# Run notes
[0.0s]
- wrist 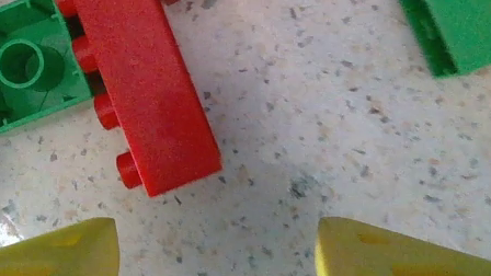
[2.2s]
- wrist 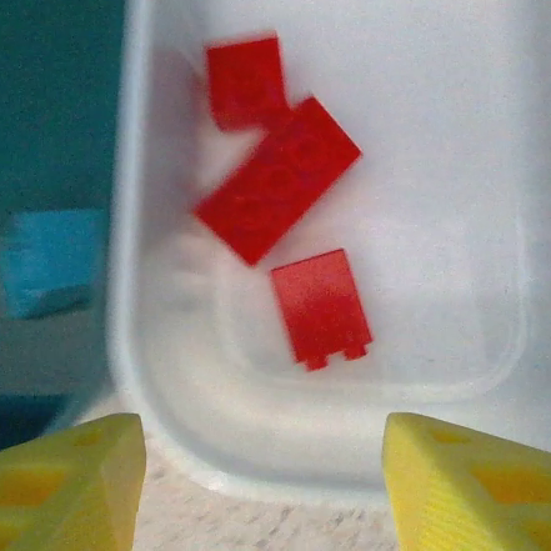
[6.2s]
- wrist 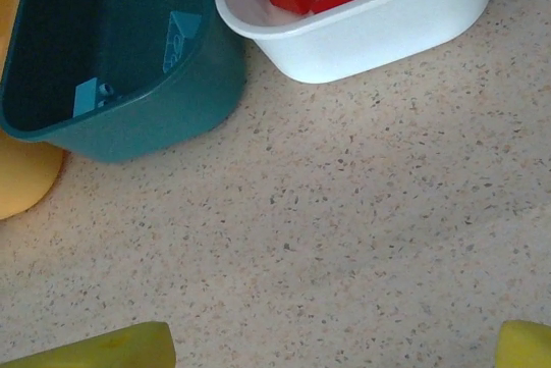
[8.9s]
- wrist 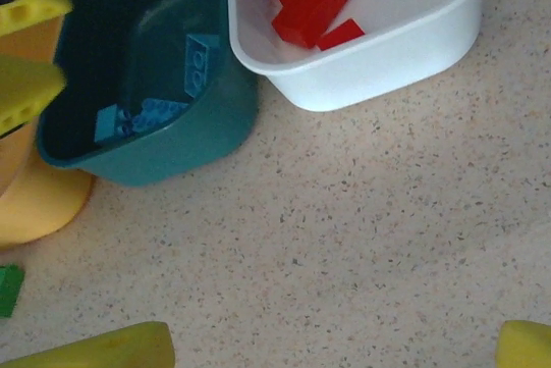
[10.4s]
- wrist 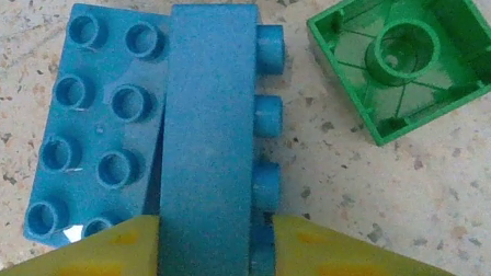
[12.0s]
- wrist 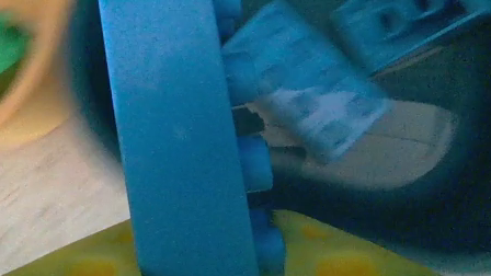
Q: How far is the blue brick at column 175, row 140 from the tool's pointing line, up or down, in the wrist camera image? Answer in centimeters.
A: up: 3.2 centimeters
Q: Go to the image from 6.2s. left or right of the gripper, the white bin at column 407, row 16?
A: right
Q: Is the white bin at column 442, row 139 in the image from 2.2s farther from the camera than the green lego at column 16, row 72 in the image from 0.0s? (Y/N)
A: Y
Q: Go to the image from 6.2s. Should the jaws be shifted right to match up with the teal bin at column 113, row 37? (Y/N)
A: N
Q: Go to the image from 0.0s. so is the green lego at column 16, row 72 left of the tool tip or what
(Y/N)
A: Y
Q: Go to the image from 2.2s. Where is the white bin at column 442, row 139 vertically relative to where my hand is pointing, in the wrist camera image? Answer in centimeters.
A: up: 2.5 centimeters
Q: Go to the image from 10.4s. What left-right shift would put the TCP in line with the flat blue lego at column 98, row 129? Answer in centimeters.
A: left: 3.0 centimeters
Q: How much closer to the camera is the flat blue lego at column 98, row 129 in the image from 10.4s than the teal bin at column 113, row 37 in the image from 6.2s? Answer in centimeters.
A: 24.3 centimeters
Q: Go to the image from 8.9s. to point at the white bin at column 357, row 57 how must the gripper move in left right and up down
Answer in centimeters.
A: right: 1.5 centimeters; up: 4.2 centimeters
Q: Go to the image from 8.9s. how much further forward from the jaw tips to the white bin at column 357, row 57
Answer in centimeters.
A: 16.6 centimeters
